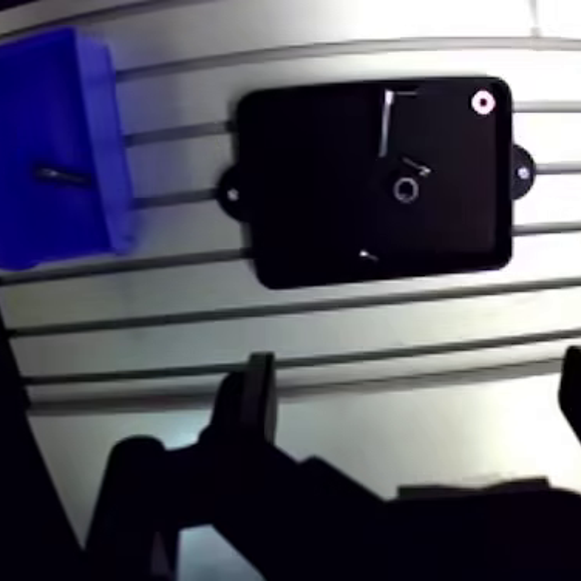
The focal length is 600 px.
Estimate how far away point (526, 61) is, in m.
0.406
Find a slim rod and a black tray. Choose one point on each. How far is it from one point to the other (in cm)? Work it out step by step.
Slim rod: pixel (385, 121), depth ≈ 41.5 cm
Black tray: pixel (314, 232), depth ≈ 44.9 cm
Offset in the image plane ≈ 9.4 cm
Depth offset = 44.9 − 41.5 = 3.4 cm
Distance = √(offset in the image plane² + depth offset²) = √(9.4² + 3.4²) = 10.0 cm
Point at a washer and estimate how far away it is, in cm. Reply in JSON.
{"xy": [484, 102], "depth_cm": 41.4}
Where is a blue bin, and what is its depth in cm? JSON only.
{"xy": [105, 138], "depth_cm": 38.0}
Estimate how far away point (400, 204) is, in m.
0.443
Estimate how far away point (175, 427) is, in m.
0.513
